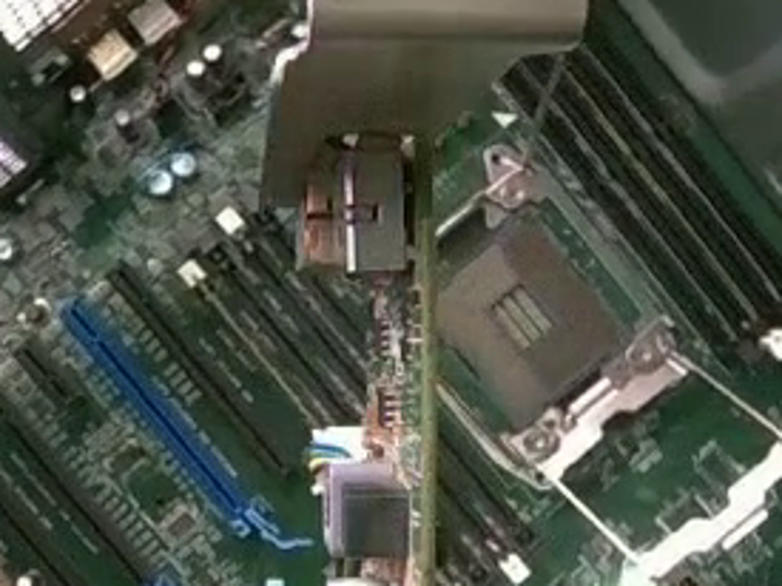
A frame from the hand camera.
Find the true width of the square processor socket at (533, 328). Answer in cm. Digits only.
4.7
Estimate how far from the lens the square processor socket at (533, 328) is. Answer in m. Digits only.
0.383
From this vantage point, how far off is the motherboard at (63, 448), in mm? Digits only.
384
